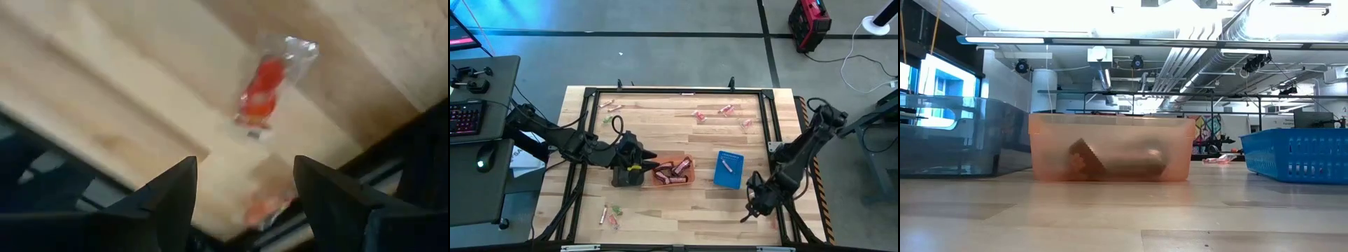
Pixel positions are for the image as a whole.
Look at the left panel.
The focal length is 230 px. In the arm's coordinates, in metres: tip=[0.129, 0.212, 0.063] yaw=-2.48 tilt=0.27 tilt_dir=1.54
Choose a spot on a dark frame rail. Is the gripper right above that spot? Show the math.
Dark frame rail: pixel (413, 174)
Where the gripper would land: (259, 101)
Offset right in the image ≈ 0.102 m
Offset up in the image ≈ -0.029 m
Image right, in the arm's axes = (cos(yaw), sin(yaw)) = (cos(-2.48), sin(-2.48)) = (-0.789, -0.614)
Image up, in the arm's axes = (-sin(yaw), cos(yaw)) = (0.614, -0.789)
Move = offset right × image right + offset up × image up = 0.102 × (-0.789, -0.614) + (-0.029) × (0.614, -0.789) = (-0.098, -0.040) m
Target = tip + move = (0.129, 0.212) + (-0.098, -0.040) = (0.031, 0.172) m
Length of the move = √((-0.098)² + (-0.040)²) = 0.106 m
Lined up (within 0.02 m)? 0.106 ≥ 0.02, so no
